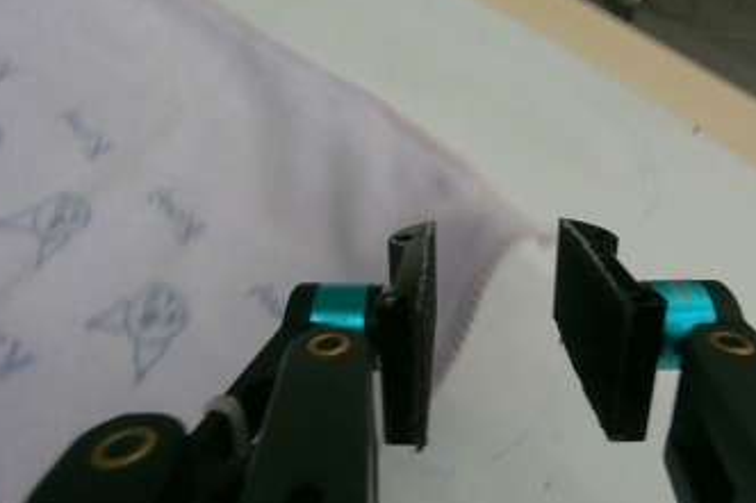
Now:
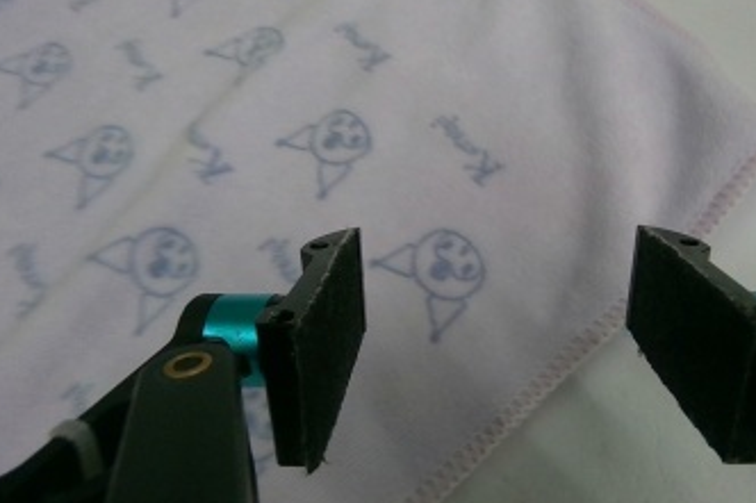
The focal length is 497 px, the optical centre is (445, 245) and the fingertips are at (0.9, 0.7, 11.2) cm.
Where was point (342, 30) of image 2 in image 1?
[155, 202]
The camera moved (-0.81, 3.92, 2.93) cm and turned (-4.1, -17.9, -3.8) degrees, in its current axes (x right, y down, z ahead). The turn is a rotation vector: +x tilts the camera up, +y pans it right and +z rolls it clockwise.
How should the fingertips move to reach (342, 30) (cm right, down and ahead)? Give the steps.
In image 1: (155, 202)
Lens distortion: small
Corrected for the turn = (155, 202) rotated by (4.1, 17.9, 3.8) degrees = (338, 160)
Disparity in y = 160 - 30 = 130 px
Pixels from centre = 160 - 245 = -85 px
Depth = (focal length * move down - pixels from centre * move ahead) / disparity = (497 * 3.92 - (-85) * 2.93) / 130 = (1948.24 - (-249.05)) / 130 = 2197.29 / 130 = 16.9 cm
Right of the camera = (x - centre x) * depth / focal length = (342 - 445) * 16.9 / 497 = -3.5 cm
Down from the camera = (y - centre y) * depth / focal length = (30 - 245) * 16.9 / 497 = -7.3 cm
Offset = (right, down, depth) - fingertips = (-3.5, -7.3, 16.9) - (0.9, 0.7, 11.2) = (-4.4, -8.0, 5.7) cm
Would the fingertips close on that exact spot? no
